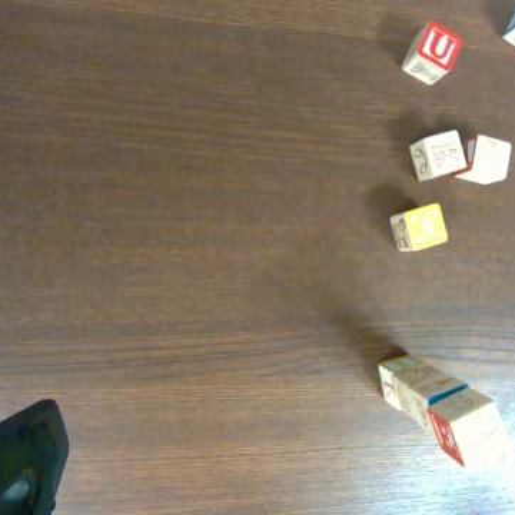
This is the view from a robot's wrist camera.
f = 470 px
### Relative to my fingertips, how far to the side is the pale block at (437,152)?
It's 4.3 in right.

### Relative to my fingertips, how far to the side is the yellow cube?
It's 3.6 in right.

### Would moving the gripper 8.3 in in its pointing direction leave it still before the pale block at (437,152)? (yes/no)
yes

### How much further along its pointing direction must the tool tip go to reach the level of the yellow cube?
10.3 in more.

